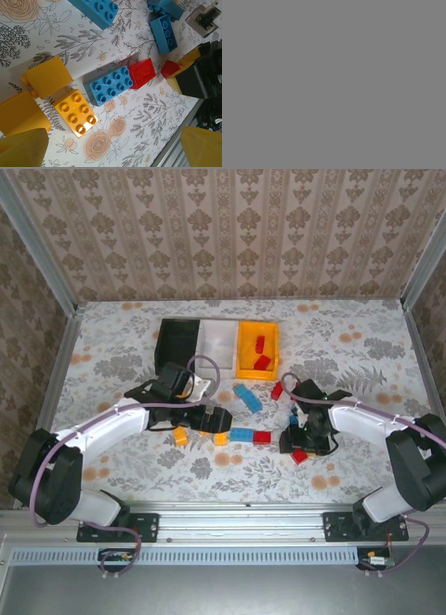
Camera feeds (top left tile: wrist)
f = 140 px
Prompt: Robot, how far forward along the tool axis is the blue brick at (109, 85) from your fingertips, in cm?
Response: 8.8

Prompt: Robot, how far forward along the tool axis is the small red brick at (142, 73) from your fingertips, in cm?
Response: 12.4

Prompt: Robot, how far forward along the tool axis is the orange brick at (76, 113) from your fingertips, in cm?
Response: 5.3

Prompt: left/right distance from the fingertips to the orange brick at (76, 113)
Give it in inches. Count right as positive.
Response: -1.6

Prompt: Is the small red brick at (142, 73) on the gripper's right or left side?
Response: right

